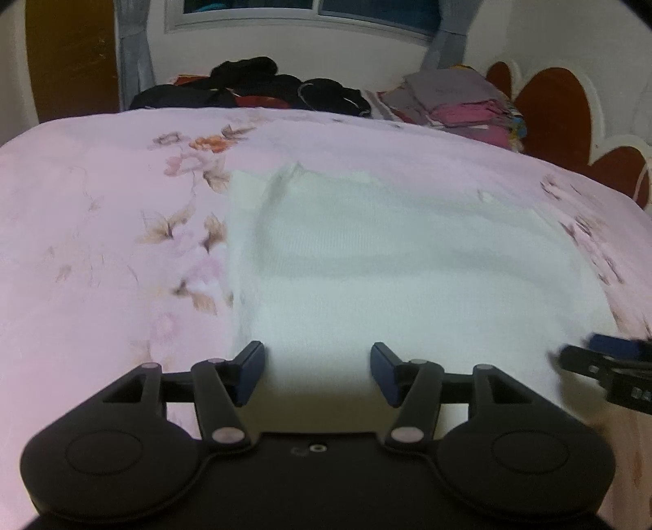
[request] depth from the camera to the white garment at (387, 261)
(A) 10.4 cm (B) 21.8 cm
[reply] B
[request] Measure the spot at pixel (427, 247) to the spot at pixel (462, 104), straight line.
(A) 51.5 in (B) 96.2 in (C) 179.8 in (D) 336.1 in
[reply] A
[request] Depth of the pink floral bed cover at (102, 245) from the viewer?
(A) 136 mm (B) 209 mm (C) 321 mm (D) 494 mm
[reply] B
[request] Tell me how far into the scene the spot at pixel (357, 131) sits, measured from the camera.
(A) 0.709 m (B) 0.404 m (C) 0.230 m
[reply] B
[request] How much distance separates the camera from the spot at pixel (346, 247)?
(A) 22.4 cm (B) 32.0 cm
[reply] A
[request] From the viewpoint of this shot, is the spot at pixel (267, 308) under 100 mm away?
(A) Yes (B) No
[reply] B
